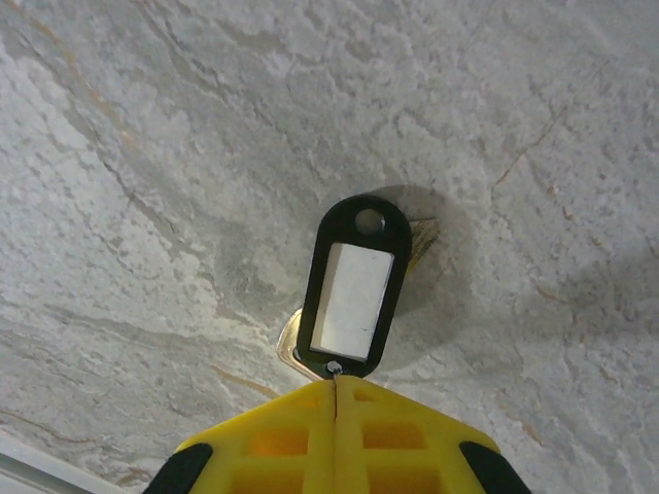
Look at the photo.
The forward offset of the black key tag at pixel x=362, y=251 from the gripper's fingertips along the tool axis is 1.3 centimeters.
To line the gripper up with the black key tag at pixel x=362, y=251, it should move 0.6 centimeters right and 3.2 centimeters up.
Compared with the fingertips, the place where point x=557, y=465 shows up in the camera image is lower.
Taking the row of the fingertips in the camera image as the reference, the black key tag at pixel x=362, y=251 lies above it.
